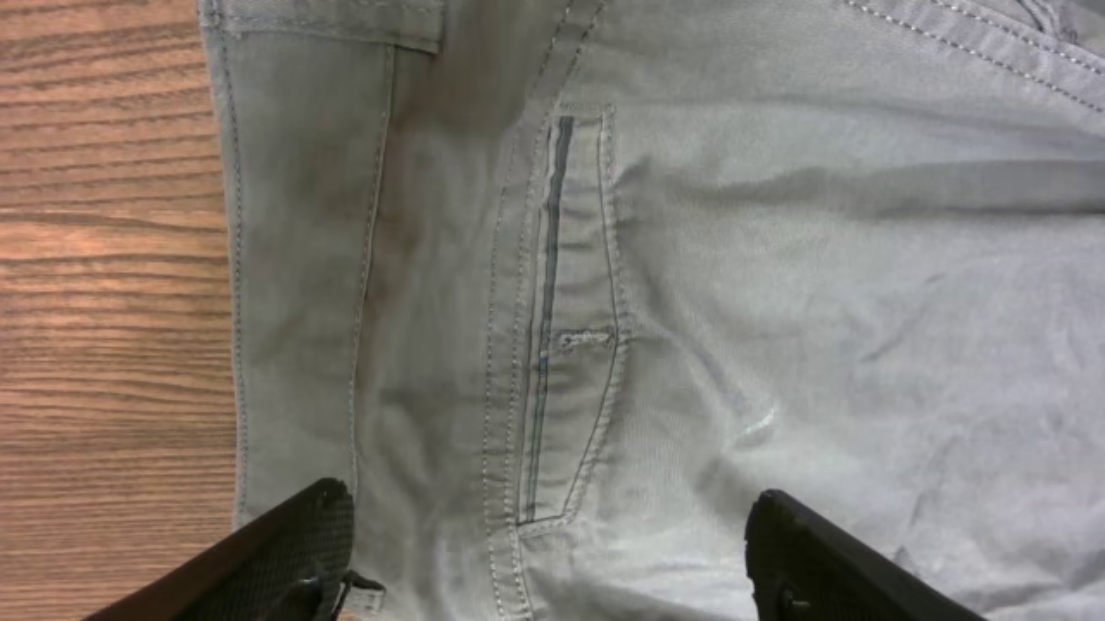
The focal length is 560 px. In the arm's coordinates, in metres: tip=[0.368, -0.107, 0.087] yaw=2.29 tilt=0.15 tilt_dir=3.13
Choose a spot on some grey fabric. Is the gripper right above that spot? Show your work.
Grey fabric: pixel (712, 276)
Going straight down, the gripper lands at: (525, 329)
Gap right in the picture ~ 0.058 m
Gap up in the picture ~ 0.017 m
Picture right, in the arm's axes = (cos(yaw), sin(yaw)) = (cos(2.29), sin(2.29)) = (-0.659, 0.752)
Picture up, in the arm's axes = (-sin(yaw), cos(yaw)) = (-0.752, -0.659)
Move = gap right * picture right + gap up * picture up = 0.058 * (-0.659, 0.752) + 0.017 * (-0.752, -0.659) = (-0.051, 0.032) m
Target = tip + move = (0.368, -0.107) + (-0.051, 0.032) = (0.317, -0.075) m
Length of the move = sqrt((-0.051)**2 + 0.032**2) = 0.060 m
Lined up (within 0.02 m)? 0.060 >= 0.02, so no
